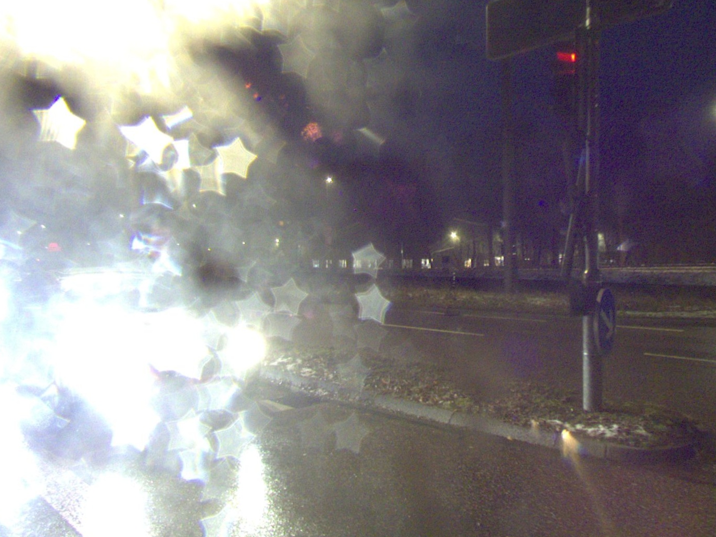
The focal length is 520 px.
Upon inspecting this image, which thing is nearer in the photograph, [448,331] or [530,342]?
[530,342]

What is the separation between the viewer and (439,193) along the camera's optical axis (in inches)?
2402

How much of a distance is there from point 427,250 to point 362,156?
1428 centimetres

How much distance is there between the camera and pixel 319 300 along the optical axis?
19548 mm

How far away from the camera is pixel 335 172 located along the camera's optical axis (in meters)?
66.8

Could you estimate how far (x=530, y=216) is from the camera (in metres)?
54.7

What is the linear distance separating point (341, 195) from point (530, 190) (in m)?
27.8

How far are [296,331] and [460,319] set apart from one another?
449 centimetres

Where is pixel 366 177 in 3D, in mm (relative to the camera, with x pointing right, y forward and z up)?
(1145, 65223, 11097)

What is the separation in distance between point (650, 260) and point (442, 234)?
75.7 ft

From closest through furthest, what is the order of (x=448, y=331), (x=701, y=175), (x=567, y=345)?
(x=567, y=345) → (x=448, y=331) → (x=701, y=175)

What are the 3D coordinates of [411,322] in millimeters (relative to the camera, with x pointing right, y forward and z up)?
(1334, 12903, -1312)

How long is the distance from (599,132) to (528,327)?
299 inches

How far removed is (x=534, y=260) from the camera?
182ft

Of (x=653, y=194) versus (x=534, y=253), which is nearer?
(x=653, y=194)

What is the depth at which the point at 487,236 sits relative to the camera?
55013 mm

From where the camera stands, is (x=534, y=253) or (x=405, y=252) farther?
(x=405, y=252)

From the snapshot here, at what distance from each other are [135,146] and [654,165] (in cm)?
4917

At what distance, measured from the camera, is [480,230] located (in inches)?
2127

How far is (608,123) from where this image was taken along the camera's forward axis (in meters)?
4.34

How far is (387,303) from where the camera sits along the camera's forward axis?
17.2 m

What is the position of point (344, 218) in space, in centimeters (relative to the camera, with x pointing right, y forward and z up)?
(-166, 6958, 652)

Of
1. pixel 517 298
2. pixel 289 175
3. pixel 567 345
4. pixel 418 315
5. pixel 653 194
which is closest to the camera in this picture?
pixel 567 345
